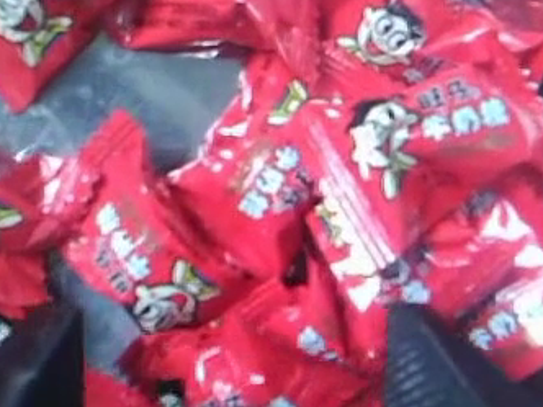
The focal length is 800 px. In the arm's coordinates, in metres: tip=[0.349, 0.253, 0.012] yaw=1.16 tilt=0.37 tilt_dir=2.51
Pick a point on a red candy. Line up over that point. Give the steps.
Red candy: pixel (136, 247)
Where the gripper would land: (230, 340)
Offset right in the picture ≈ -0.016 m
Offset up in the picture ≈ 0.014 m
Picture right, in the arm's axes = (cos(yaw), sin(yaw)) = (cos(1.16), sin(1.16)) = (0.399, 0.917)
Picture up, in the arm's axes = (-sin(yaw), cos(yaw)) = (-0.917, 0.399)
Move = offset right · picture right + offset up · picture up = -0.016 · (0.399, 0.917) + 0.014 · (-0.917, 0.399) = (-0.019, -0.009) m
Goal = tip + move = (0.349, 0.253) + (-0.019, -0.009) = (0.330, 0.244) m
Length of the move = √((-0.019)² + (-0.009)²) = 0.021 m
Lined up before moving (within 0.02 m)? 0.021 ≥ 0.02, so no
